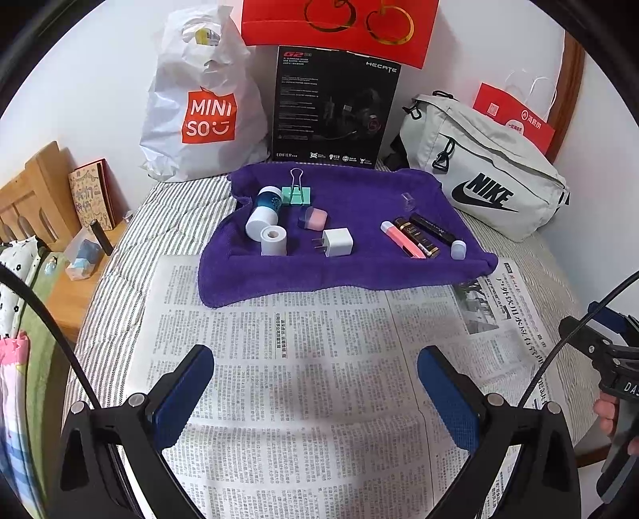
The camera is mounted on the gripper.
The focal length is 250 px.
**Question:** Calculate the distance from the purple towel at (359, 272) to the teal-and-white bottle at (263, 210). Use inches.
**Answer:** approx. 5.3 in

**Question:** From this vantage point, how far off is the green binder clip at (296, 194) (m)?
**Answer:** approx. 0.341 m

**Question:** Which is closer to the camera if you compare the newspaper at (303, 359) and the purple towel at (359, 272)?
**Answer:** the newspaper

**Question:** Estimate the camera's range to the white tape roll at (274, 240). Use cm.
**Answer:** approx. 25.6 cm

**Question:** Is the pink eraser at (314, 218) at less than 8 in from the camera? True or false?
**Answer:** false

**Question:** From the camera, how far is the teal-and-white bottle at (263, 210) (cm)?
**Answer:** approx. 28.0 cm

